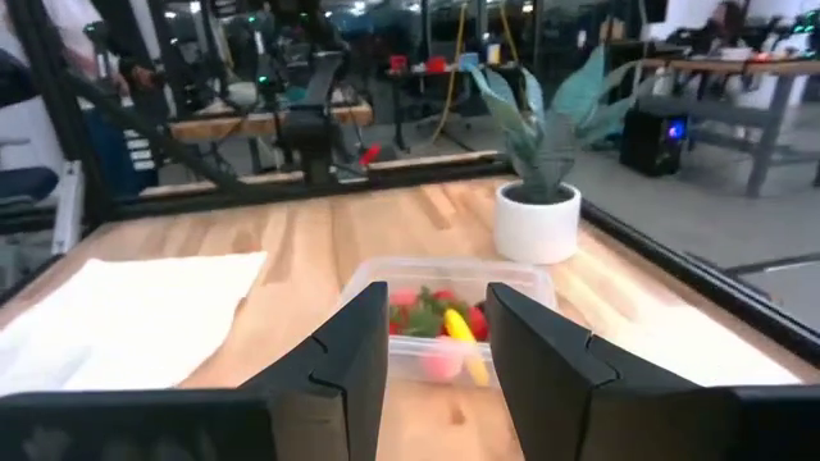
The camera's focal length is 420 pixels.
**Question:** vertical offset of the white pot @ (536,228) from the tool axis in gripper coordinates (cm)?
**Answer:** 11 cm down

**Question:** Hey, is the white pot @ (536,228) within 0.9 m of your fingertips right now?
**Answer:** Yes

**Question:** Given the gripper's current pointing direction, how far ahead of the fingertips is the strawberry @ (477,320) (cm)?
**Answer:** 21 cm

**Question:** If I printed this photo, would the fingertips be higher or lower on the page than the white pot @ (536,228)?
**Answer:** Lower

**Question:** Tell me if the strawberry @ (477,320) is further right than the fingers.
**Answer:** Yes

